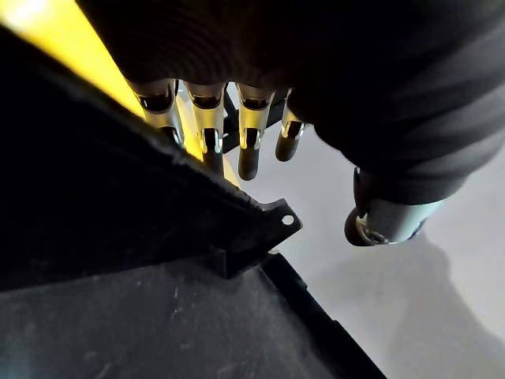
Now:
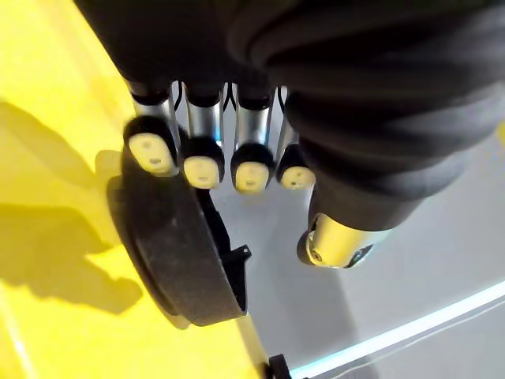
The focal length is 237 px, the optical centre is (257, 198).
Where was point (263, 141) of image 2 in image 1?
moved
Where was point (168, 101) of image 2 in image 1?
moved
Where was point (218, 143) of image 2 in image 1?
moved
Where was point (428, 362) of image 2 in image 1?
out of view
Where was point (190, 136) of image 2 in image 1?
moved
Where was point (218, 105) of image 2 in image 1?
moved
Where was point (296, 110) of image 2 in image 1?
on the gripper
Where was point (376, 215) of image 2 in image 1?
on the gripper
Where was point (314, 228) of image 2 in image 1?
on the gripper
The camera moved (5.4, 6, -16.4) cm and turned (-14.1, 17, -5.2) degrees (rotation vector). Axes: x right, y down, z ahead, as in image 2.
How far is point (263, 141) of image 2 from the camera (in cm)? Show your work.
Same point in image 1: it moved, so can't triangulate
Depth by eye ≈ 12.5 cm
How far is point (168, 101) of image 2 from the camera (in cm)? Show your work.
Same point in image 1: it moved, so can't triangulate
Depth by eye ≈ 9.7 cm
